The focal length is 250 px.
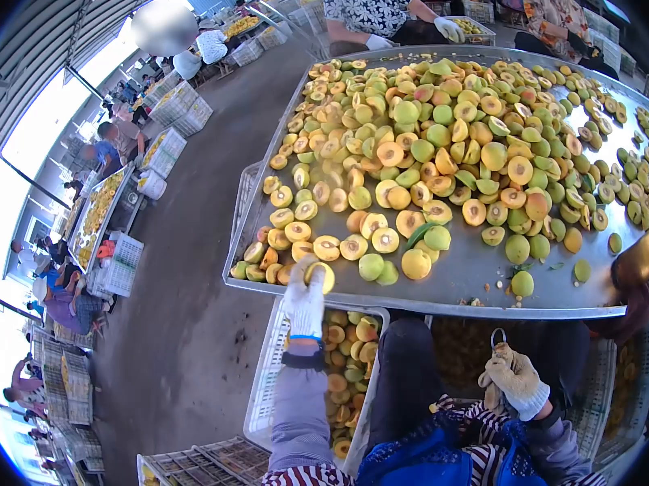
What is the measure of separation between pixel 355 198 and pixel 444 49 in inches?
37.28

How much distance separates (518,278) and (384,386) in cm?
34.8

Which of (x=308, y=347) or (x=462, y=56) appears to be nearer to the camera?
(x=308, y=347)

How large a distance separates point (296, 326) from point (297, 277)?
91 millimetres

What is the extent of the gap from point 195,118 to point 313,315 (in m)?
2.783

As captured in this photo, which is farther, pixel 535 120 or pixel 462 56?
pixel 462 56

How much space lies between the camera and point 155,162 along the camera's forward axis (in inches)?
78.83

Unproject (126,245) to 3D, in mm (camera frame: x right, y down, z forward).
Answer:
(-1726, 25, 1664)

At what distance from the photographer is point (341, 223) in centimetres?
63.4

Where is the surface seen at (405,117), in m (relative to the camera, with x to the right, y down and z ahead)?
(0.203, -0.314, 0.544)

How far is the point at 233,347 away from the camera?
107.0 centimetres

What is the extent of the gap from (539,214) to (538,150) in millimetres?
172

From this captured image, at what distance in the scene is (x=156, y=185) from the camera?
76.75 inches

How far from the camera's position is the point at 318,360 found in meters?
0.378

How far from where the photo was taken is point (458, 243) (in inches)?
19.81

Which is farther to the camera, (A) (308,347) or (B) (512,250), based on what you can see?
(B) (512,250)

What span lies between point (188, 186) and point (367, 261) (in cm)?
198.2

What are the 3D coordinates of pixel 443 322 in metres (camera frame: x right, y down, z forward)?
(0.378, 0.255, 0.700)

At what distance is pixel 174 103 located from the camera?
6.352 ft

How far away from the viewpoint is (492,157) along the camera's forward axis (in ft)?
1.399

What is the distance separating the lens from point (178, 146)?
2.205 metres
